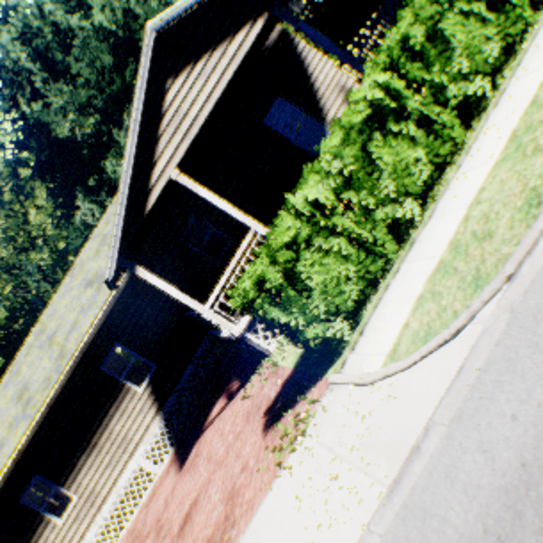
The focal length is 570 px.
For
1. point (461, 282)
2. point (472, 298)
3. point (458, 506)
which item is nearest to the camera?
point (458, 506)

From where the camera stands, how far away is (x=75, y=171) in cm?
5511

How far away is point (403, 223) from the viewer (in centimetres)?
1048

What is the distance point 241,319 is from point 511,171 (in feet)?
25.1

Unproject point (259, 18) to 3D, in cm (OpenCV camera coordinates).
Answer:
(-43, -628, 1505)

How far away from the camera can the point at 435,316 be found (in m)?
7.63

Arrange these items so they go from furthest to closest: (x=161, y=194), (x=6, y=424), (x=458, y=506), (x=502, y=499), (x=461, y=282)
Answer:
(x=6, y=424)
(x=161, y=194)
(x=461, y=282)
(x=458, y=506)
(x=502, y=499)

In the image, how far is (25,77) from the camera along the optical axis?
5728 centimetres

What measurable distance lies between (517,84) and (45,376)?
1489 cm

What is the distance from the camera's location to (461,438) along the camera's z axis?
574cm

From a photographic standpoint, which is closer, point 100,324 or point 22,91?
point 100,324

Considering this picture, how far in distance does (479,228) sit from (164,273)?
12.5 meters

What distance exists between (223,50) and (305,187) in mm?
6446

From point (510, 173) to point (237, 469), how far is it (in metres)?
7.27

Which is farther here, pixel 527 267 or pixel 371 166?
pixel 371 166

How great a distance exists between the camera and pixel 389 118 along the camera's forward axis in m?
10.6

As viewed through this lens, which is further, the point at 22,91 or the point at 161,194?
the point at 22,91

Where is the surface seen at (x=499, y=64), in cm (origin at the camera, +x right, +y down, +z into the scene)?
(416, -380, 1173)

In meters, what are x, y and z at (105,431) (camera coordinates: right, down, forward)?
(-5.50, 5.30, 17.85)

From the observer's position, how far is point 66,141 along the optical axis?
52.6 m

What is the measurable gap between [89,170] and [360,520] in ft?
168

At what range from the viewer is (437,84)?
12071 millimetres

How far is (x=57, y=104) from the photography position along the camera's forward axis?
51.9m
